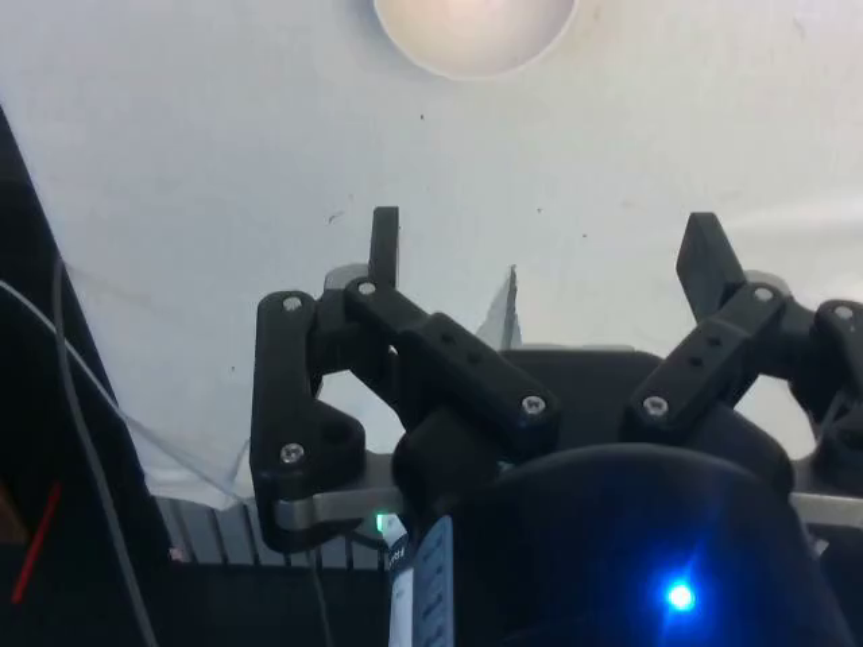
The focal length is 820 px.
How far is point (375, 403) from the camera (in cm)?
81.4
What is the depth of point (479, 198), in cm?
63.3
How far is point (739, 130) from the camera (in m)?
0.584
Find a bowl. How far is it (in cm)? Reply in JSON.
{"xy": [476, 34], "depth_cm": 51.1}
